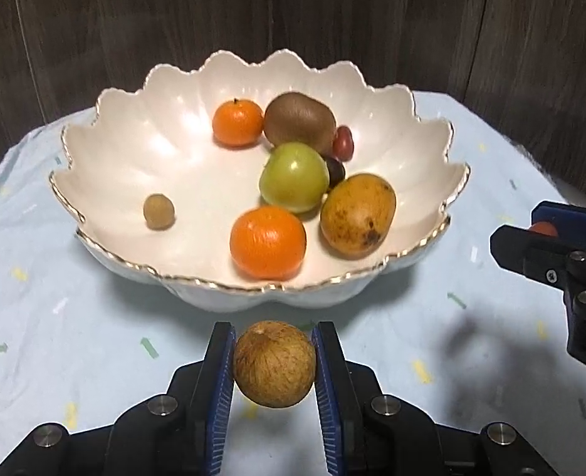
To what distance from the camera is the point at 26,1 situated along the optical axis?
31.8cm

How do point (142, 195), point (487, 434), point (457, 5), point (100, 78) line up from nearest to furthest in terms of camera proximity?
point (487, 434)
point (142, 195)
point (457, 5)
point (100, 78)

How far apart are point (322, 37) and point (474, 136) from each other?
0.342 metres

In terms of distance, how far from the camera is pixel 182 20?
510 mm

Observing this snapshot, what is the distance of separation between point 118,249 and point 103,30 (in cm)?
40.0

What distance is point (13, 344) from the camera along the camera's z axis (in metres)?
0.183

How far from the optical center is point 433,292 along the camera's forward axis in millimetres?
239

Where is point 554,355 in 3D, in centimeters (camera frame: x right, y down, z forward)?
(17.2, 7.6, 20.0)

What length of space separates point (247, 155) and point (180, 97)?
0.086 meters

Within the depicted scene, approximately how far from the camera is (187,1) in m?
0.495

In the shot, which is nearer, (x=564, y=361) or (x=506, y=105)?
(x=564, y=361)

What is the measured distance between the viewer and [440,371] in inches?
7.78

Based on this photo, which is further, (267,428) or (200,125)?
(200,125)

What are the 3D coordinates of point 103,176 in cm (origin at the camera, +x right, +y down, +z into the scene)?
(-13.7, -4.4, 25.2)

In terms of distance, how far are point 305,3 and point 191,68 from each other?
0.227m

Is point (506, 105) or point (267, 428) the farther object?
point (506, 105)

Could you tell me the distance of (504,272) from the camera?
0.252 m

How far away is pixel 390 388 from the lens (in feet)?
0.628

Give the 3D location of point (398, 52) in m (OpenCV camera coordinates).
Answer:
(0.161, -0.277, 0.514)

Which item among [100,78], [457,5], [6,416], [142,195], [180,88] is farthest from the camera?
[100,78]

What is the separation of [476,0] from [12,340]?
59.1 cm

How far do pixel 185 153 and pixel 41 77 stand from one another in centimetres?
28.0

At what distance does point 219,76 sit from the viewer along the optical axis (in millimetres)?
341
